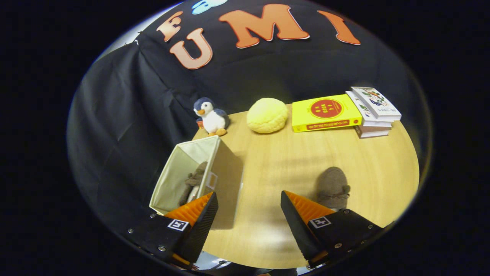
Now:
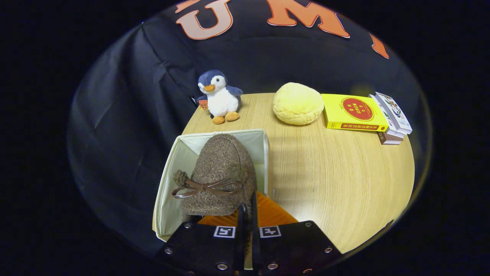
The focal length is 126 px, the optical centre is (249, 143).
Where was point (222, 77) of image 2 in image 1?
[209, 103]
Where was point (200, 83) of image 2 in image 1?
[194, 109]
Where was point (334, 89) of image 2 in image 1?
[310, 94]
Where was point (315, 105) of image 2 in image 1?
[275, 114]
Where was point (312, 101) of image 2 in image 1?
[272, 111]
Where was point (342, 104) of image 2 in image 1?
[310, 107]
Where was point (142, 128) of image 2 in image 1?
[157, 143]
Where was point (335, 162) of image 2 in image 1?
[299, 161]
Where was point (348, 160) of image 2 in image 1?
[313, 159]
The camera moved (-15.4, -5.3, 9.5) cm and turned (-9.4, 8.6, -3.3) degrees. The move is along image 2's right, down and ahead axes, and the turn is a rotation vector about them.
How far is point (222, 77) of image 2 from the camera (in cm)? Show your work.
Match in image 1: (209, 103)
Lens distortion: too large to triangulate
Depth ≈ 36.3 cm
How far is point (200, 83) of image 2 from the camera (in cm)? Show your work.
Match in image 1: (194, 109)
Lens distortion: too large to triangulate
Depth ≈ 35.9 cm
